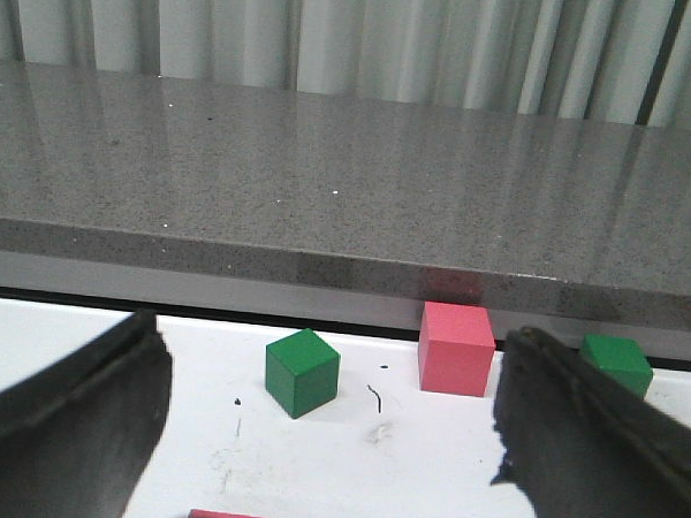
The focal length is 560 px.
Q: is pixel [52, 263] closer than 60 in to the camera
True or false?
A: True
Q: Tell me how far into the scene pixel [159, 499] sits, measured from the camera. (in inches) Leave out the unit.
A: 17
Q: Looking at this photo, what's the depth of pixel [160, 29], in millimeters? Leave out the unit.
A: 1067
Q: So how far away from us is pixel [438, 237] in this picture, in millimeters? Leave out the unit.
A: 606
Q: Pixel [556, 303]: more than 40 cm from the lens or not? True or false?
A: True
